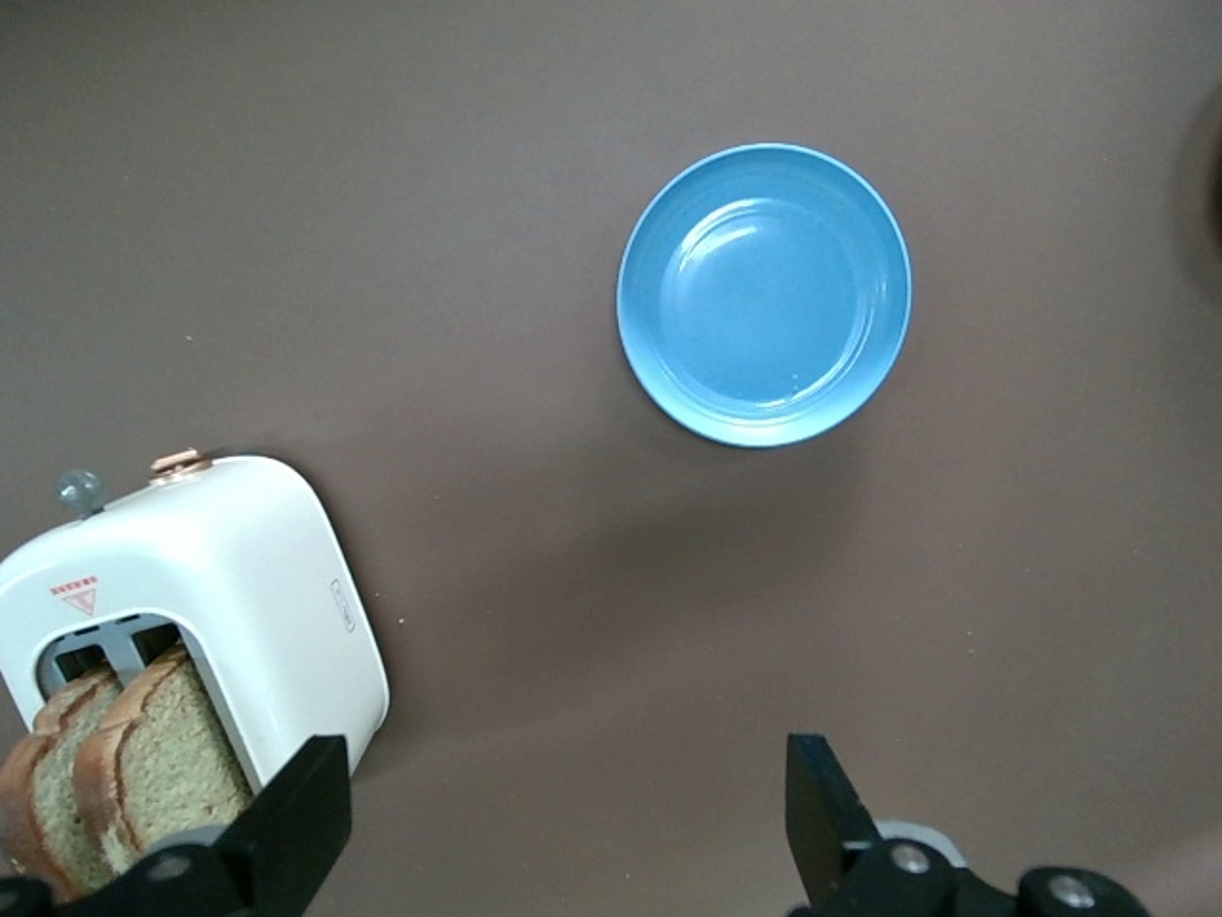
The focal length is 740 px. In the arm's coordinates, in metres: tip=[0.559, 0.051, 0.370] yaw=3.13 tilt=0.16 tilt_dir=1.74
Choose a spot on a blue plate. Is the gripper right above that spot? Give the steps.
Blue plate: pixel (766, 276)
Going straight down, the gripper lands at: (588, 427)
Error right in the picture ~ 0.125 m
Error up in the picture ~ 0.102 m
Picture right, in the arm's axes = (cos(yaw), sin(yaw)) = (cos(3.13), sin(3.13)) = (-1.000, 0.012)
Picture up, in the arm's axes = (-sin(yaw), cos(yaw)) = (-0.012, -1.000)
Move = error right * picture right + error up * picture up = 0.125 * (-1.000, 0.012) + 0.102 * (-0.012, -1.000) = (-0.126, -0.100) m
Target = tip + move = (0.559, 0.051) + (-0.126, -0.100) = (0.433, -0.049) m
Length of the move = sqrt((-0.126)**2 + (-0.100)**2) = 0.161 m
Lined up (within 0.02 m)? 0.161 >= 0.02, so no
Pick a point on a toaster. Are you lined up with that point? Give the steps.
Toaster: pixel (218, 558)
Going straight down, the gripper lands at: (588, 427)
Error right in the picture ~ -0.196 m
Error up in the picture ~ -0.036 m
Picture right, in the arm's axes = (cos(yaw), sin(yaw)) = (cos(3.13), sin(3.13)) = (-1.000, 0.012)
Picture up, in the arm's axes = (-sin(yaw), cos(yaw)) = (-0.012, -1.000)
Move = error right * picture right + error up * picture up = -0.196 * (-1.000, 0.012) + (-0.036) * (-0.012, -1.000) = (0.196, 0.034) m
Target = tip + move = (0.559, 0.051) + (0.196, 0.034) = (0.755, 0.085) m
Length of the move = sqrt(0.196**2 + 0.034**2) = 0.199 m
Lined up (within 0.02 m)? 0.199 >= 0.02, so no
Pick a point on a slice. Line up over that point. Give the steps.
Slice: pixel (159, 774)
Going straight down, the gripper lands at: (588, 427)
Error right in the picture ~ -0.210 m
Error up in the picture ~ -0.124 m
Picture right, in the arm's axes = (cos(yaw), sin(yaw)) = (cos(3.13), sin(3.13)) = (-1.000, 0.012)
Picture up, in the arm's axes = (-sin(yaw), cos(yaw)) = (-0.012, -1.000)
Move = error right * picture right + error up * picture up = -0.210 * (-1.000, 0.012) + (-0.124) * (-0.012, -1.000) = (0.211, 0.121) m
Target = tip + move = (0.559, 0.051) + (0.211, 0.121) = (0.770, 0.172) m
Length of the move = sqrt(0.211**2 + 0.121**2) = 0.243 m
Lined up to begin with (within 0.02 m)? 0.243 >= 0.02, so no
